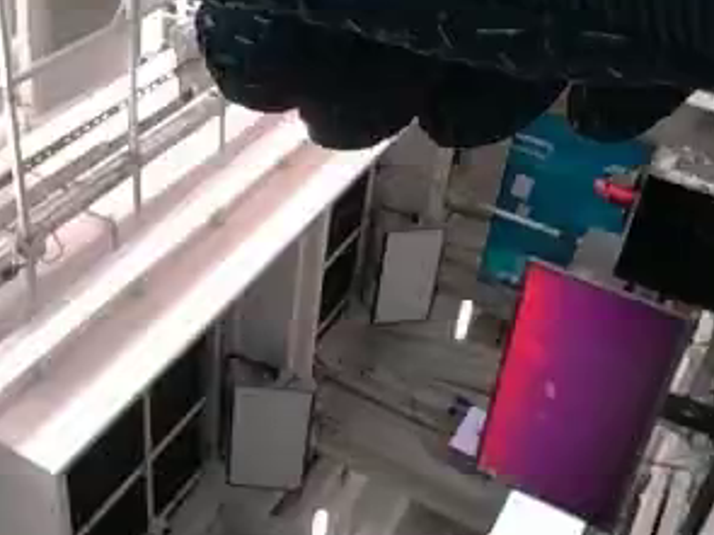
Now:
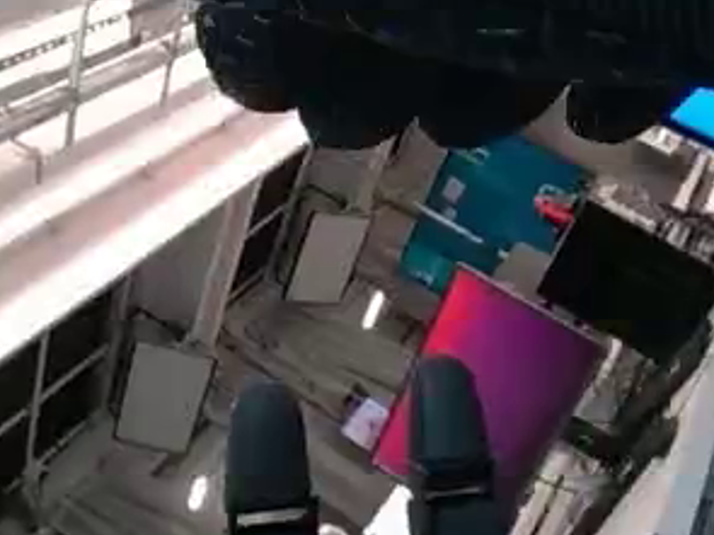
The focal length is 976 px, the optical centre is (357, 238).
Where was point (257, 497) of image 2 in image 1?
moved
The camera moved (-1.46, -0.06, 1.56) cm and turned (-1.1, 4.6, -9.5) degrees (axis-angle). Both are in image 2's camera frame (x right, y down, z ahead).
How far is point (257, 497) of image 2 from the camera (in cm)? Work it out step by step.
In image 1: it moved, so can't triangulate
Depth by eye: about 20.7 cm
